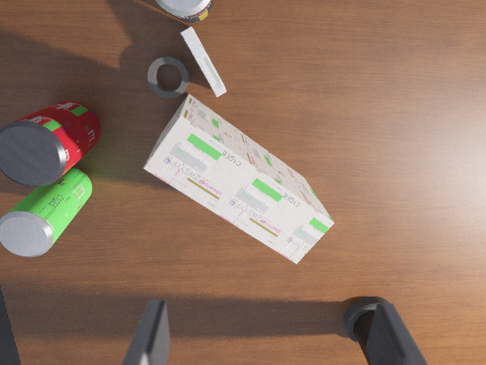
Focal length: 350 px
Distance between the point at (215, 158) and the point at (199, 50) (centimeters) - 13 centimeters
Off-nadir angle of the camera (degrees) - 23 deg
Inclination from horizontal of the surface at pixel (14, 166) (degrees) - 0 deg
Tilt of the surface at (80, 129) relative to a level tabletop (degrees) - 90 deg
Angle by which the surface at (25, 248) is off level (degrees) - 0 deg
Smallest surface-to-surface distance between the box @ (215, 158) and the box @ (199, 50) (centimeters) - 2 centimeters
